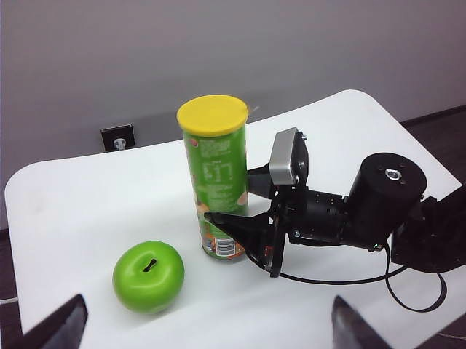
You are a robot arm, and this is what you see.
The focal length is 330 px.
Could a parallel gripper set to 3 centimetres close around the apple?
No.
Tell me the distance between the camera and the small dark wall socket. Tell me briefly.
About 99.2 centimetres from the camera.
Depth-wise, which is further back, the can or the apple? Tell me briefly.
The apple is deeper.
